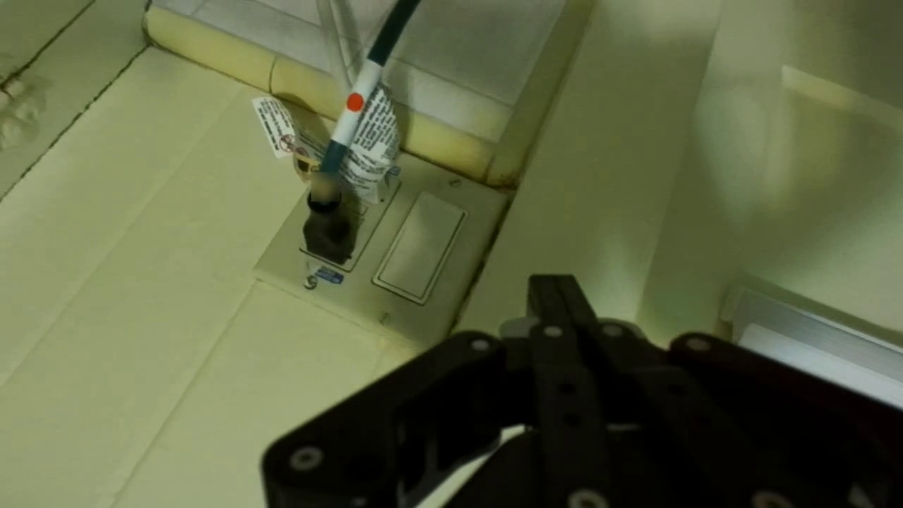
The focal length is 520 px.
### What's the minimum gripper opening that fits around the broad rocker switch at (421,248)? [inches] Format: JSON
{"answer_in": 1.3}

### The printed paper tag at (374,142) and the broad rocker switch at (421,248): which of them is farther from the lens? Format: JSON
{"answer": "broad rocker switch"}

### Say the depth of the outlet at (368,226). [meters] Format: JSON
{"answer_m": 0.302}

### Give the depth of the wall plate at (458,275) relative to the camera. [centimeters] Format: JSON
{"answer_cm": 29.6}

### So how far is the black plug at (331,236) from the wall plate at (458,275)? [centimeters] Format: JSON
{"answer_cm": 7.5}

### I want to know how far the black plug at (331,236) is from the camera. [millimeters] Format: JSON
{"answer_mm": 268}

